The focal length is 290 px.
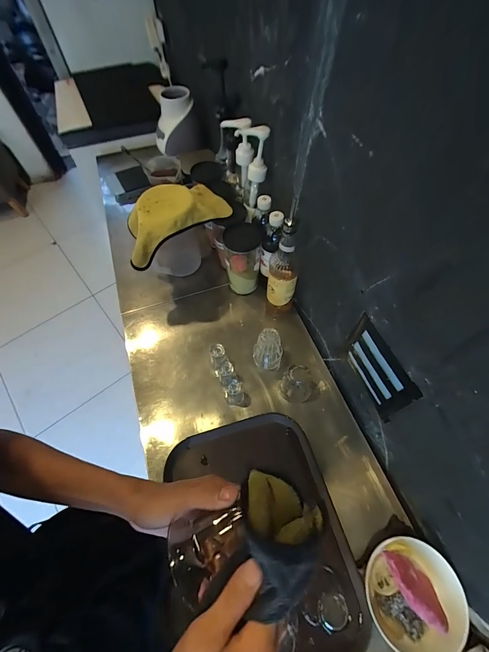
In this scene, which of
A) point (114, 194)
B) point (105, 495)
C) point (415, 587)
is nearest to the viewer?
point (105, 495)

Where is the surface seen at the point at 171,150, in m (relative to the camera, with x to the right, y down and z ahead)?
(-0.290, -0.701, 1.155)

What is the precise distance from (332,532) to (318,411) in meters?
0.233

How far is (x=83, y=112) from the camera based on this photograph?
4.355ft

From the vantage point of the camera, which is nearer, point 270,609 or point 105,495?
point 270,609

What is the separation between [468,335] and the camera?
0.318 m

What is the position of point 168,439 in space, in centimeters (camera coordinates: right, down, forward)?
(-17.0, 25.2, 64.3)

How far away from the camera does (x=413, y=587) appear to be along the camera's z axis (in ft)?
1.459

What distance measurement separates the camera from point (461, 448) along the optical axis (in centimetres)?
37.8

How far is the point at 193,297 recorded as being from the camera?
0.835 meters

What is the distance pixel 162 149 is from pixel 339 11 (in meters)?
0.991

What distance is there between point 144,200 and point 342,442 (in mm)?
727

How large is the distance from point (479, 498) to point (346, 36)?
60.3 centimetres

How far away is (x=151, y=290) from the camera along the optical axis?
0.829 m

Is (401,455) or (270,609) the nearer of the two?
(270,609)

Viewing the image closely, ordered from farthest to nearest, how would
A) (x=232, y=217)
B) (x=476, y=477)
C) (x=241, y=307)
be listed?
(x=241, y=307) > (x=232, y=217) > (x=476, y=477)

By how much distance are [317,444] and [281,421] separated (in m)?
0.105

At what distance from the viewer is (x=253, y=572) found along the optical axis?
8.64 inches

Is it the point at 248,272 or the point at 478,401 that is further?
the point at 248,272

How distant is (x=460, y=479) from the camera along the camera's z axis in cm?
39.8

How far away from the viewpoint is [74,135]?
1.083 meters

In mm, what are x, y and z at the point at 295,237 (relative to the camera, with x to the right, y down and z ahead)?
(107, -184, 605)

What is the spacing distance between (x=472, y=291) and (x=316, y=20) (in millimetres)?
394
